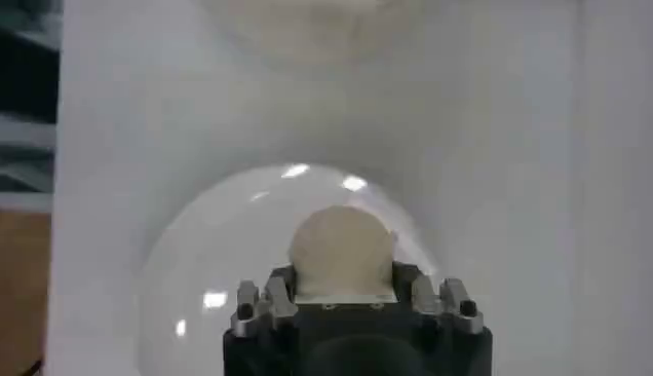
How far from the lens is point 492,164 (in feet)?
1.292

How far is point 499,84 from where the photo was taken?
0.401m

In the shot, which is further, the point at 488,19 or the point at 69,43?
the point at 488,19

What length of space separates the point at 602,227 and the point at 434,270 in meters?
0.224

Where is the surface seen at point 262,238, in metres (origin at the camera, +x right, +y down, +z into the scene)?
(-0.068, 0.054, 0.353)

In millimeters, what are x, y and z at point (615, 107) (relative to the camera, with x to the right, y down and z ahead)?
(360, -100, 410)

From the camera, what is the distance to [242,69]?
0.368 metres

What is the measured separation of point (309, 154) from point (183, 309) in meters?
0.207

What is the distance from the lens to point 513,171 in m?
0.396

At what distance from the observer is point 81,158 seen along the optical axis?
34.4cm

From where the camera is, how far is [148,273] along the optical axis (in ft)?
1.064

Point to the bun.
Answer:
(342, 251)

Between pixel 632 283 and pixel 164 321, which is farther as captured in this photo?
pixel 632 283

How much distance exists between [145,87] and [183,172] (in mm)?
98

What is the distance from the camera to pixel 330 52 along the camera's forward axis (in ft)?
1.245

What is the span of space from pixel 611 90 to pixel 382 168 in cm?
31.0

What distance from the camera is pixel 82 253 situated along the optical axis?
33.9 cm

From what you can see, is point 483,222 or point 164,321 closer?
point 164,321
